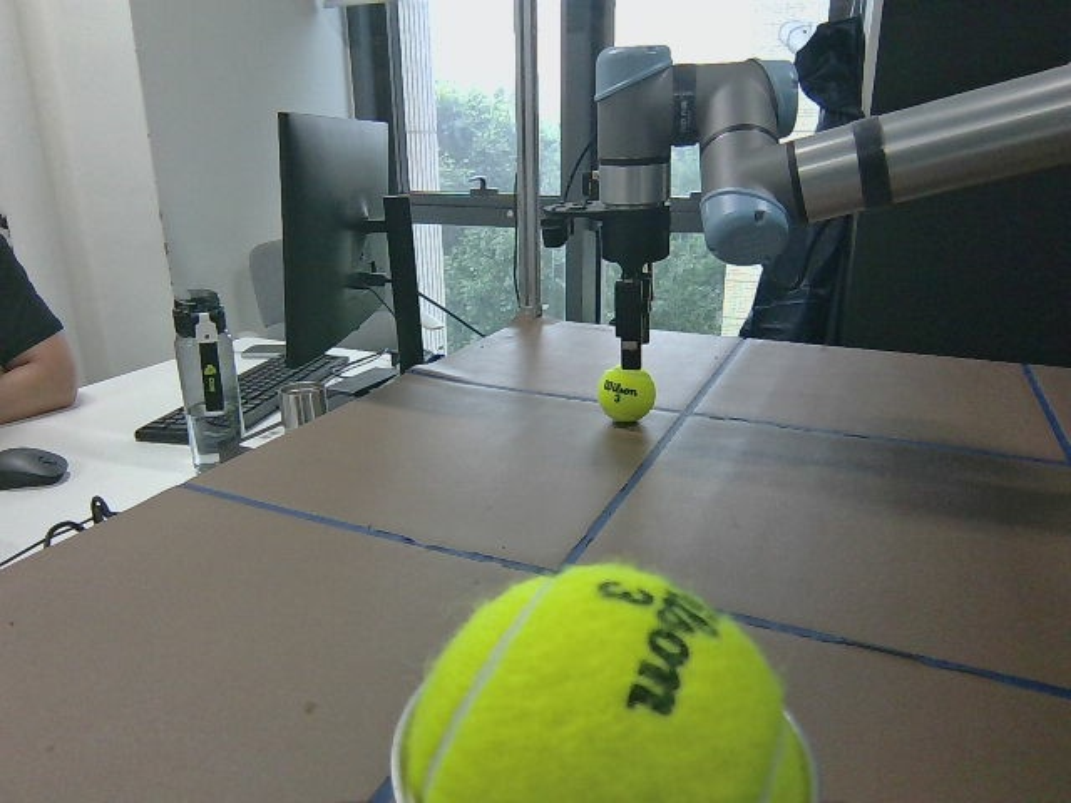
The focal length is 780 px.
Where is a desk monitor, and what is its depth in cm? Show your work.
Pixel: (332, 158)
Edge pixels: (333, 117), (333, 347)
Apparent size = 347 − 117 = 230 px
Physical size ≈ 31.9 cm
Distance = focal length × physical size ÷ apparent size = 780 × 31.9 ÷ 230 = 108.2 cm
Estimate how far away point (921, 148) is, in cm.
66.6
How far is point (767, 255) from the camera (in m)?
0.716
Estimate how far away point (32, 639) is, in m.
0.524
